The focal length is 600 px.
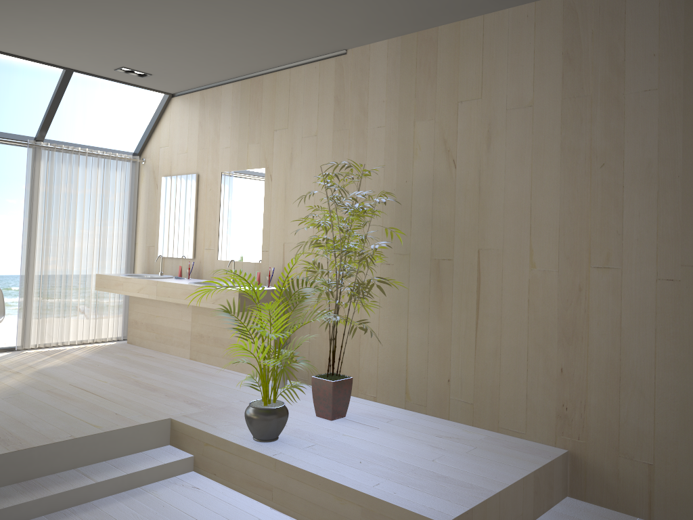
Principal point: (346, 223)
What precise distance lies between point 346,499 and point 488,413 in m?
1.36

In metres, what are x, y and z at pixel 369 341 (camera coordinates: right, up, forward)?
(0.17, -0.89, 4.56)

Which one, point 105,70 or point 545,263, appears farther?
point 105,70

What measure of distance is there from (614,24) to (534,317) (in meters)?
1.80

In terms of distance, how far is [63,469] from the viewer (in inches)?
132

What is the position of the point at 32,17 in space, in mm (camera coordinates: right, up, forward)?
(-2316, 1522, 4413)

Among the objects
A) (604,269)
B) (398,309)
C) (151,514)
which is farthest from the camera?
(398,309)

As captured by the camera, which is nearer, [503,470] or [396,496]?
[396,496]

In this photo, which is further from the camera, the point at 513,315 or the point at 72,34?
the point at 72,34

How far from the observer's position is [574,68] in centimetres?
363

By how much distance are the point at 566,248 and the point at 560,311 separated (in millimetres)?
380

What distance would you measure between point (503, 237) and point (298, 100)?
2.28 m

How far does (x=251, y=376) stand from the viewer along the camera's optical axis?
146 inches

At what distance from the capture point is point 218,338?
557cm

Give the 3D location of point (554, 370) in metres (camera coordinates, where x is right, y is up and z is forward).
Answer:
(1.25, -0.88, 3.61)

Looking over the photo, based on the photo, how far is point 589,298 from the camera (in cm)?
350

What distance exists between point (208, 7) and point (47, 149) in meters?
2.95

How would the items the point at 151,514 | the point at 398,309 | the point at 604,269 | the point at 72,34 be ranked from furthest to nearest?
the point at 72,34 → the point at 398,309 → the point at 604,269 → the point at 151,514

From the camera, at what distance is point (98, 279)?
634cm

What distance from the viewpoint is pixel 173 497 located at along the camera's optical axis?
3.30 metres

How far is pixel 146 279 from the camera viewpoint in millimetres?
5758

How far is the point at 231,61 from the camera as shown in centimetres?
532

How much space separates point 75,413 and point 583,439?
3173mm
